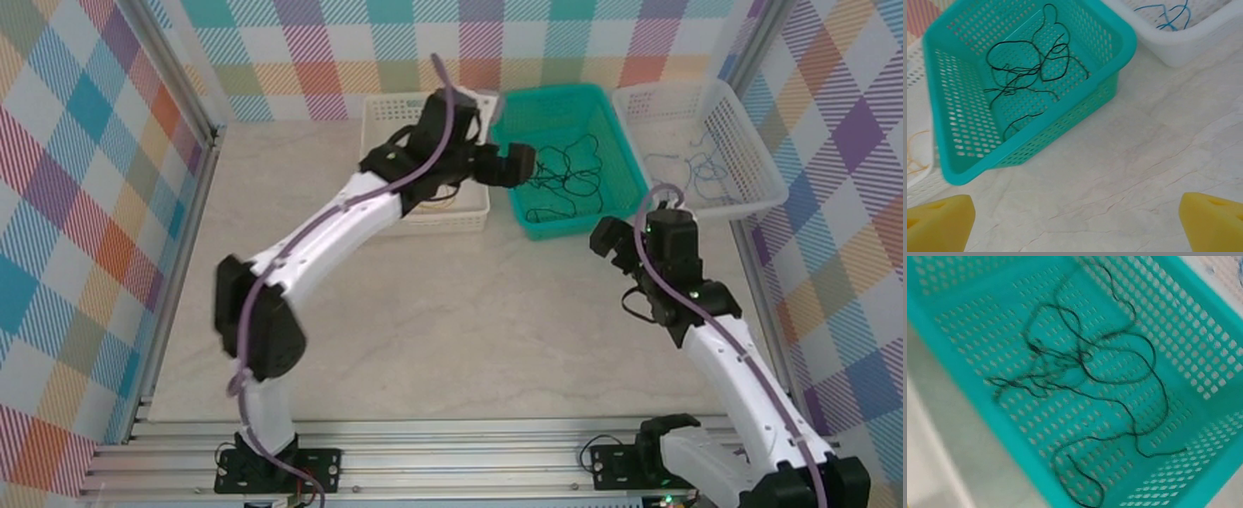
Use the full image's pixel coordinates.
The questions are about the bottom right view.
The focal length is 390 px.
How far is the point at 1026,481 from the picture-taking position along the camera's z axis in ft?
1.205

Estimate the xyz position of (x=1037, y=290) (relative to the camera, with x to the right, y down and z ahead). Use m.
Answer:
(-0.044, -0.109, 0.470)

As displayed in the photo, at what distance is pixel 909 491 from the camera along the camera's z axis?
340mm

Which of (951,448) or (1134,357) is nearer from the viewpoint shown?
(951,448)

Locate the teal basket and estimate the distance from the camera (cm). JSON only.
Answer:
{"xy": [1211, 343], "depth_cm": 40.5}

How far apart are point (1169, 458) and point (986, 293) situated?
0.271 m

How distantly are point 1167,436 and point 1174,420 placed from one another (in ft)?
0.073

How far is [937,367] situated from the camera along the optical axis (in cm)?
40.0

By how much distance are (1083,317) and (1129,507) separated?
228 mm

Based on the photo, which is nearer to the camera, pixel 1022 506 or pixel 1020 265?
pixel 1022 506

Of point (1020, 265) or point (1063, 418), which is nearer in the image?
point (1063, 418)

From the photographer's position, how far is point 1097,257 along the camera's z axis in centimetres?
46.8

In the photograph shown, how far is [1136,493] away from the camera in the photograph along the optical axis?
362mm

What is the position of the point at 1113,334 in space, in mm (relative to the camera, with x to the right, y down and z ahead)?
(46, -56, 459)

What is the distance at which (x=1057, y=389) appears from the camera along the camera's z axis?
412 mm

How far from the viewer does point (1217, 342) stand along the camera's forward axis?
15.75 inches

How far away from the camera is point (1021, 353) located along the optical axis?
1.390 feet

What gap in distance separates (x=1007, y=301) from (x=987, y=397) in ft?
0.654
